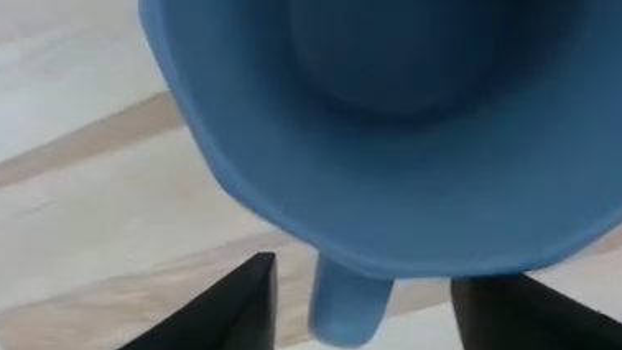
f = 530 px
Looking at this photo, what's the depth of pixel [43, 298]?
20.4 centimeters

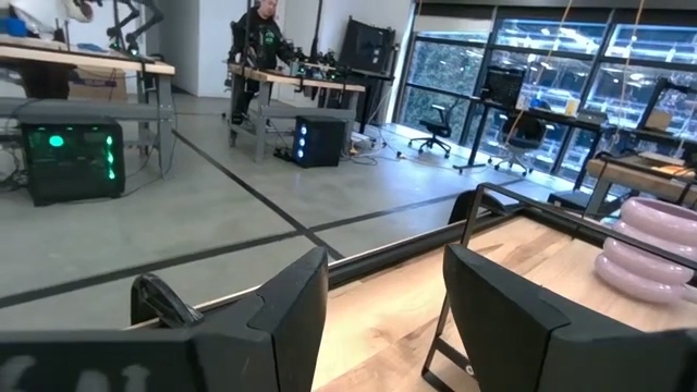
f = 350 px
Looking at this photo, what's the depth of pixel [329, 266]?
38.8 centimeters

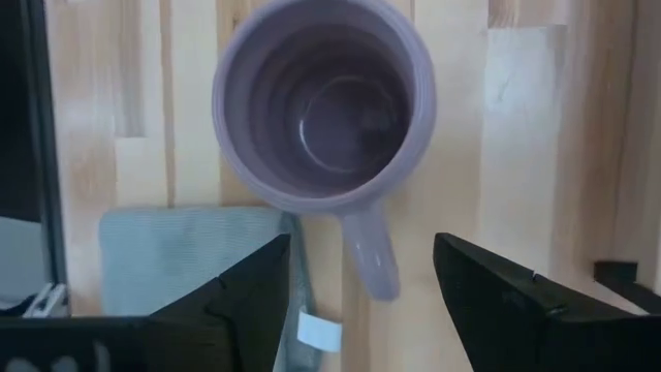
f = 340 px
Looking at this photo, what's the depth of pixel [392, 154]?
21.3 centimeters

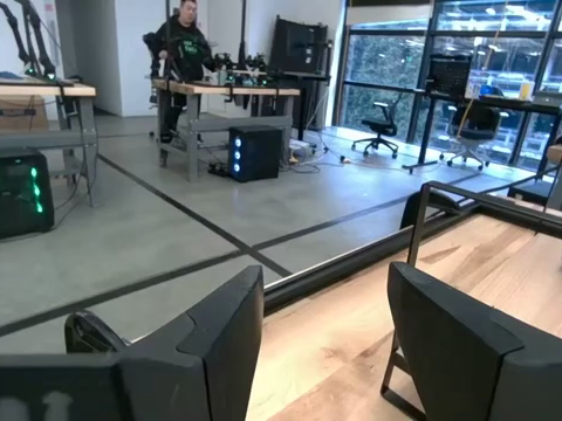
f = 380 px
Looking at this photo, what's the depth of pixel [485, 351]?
6.0 centimeters

